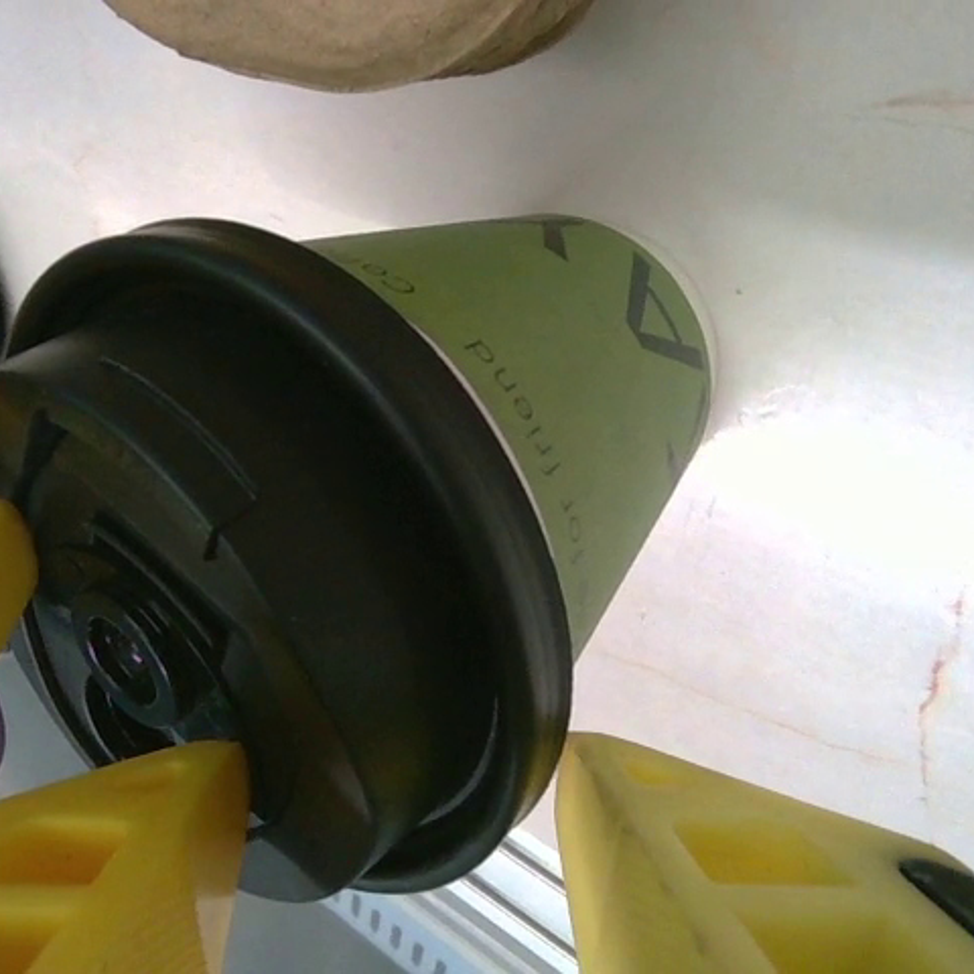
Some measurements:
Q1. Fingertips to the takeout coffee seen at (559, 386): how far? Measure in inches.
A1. 2.0 inches

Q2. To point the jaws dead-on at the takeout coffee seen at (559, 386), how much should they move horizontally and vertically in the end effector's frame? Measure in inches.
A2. right 0.8 inches, up 1.5 inches

